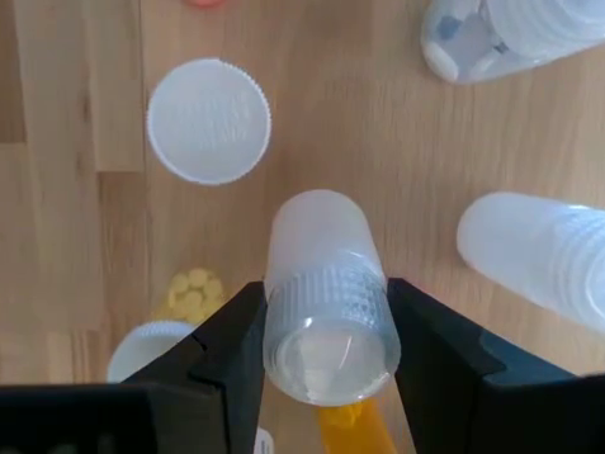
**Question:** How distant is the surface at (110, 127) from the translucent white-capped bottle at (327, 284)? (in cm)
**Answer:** 24.9 cm

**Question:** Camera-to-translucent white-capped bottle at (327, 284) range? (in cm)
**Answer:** 9.3 cm

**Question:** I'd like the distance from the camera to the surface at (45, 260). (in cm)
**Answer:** 29.2 cm

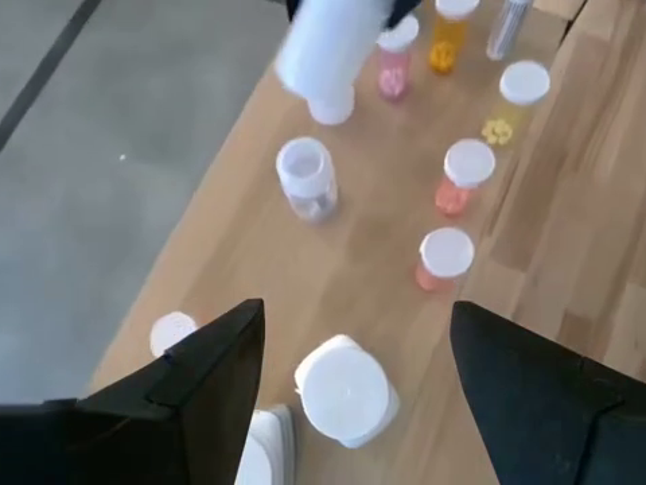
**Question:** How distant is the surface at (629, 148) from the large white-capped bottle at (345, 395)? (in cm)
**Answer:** 43.6 cm

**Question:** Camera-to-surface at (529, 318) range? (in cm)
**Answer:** 41.2 cm

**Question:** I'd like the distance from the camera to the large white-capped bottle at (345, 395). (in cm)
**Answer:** 19.1 cm

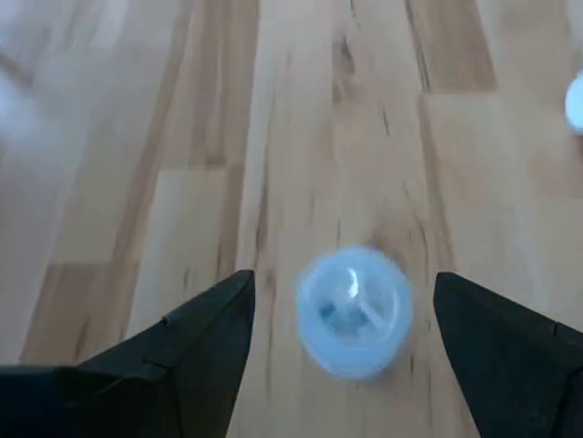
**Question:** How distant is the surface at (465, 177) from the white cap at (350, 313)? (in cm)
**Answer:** 11.3 cm

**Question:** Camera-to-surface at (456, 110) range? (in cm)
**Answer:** 19.9 cm

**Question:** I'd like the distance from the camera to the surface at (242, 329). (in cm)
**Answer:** 9.1 cm

